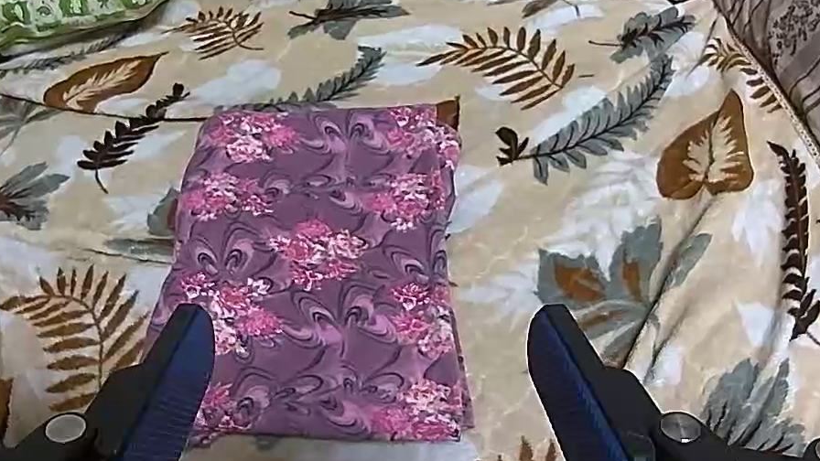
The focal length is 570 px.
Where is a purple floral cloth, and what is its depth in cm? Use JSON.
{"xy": [309, 220], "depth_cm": 42.6}
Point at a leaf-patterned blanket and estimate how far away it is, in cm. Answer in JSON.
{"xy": [634, 178], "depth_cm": 46.6}
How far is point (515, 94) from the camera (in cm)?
57.0
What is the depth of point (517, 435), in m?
0.328
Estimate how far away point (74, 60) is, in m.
0.709
